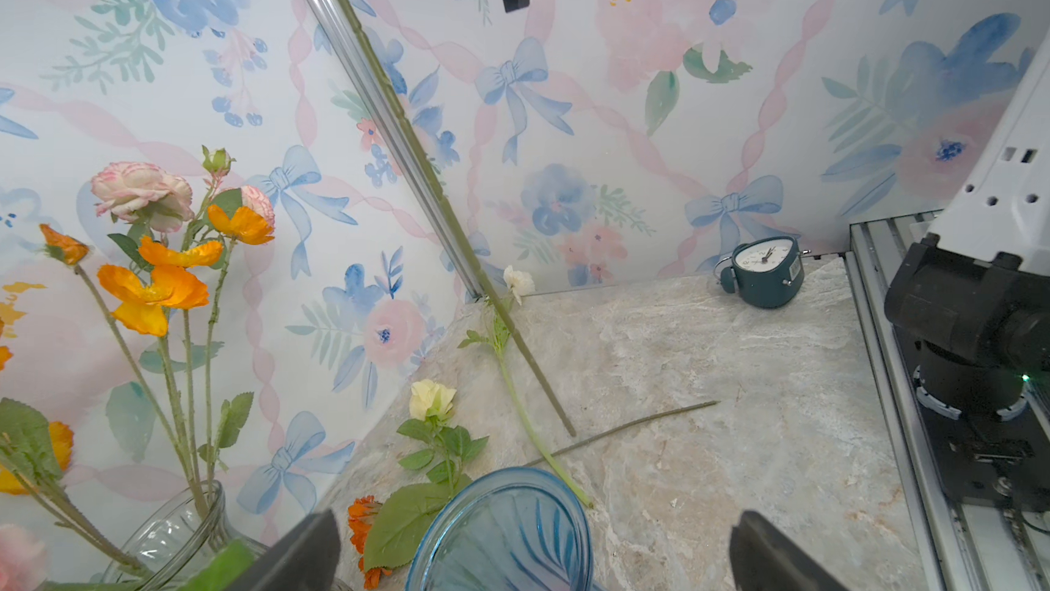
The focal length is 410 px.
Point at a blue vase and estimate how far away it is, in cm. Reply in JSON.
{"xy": [503, 568], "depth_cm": 23.9}
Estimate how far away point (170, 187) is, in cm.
41.3
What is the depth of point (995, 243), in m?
0.28
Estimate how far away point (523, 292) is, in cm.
85.5
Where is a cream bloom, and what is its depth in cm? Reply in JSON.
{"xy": [520, 282], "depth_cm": 86.4}
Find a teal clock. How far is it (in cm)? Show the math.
Pixel: (764, 264)
Endpoints: (755, 242), (769, 308)
Size in the image = √((769 − 755)² + (308 − 242)²) = 67 px
Actual size ≈ 9.2 cm
Distance from the camera = focal length × actual size / size in the image = 410 × 9.2 / 67 = 56.3 cm
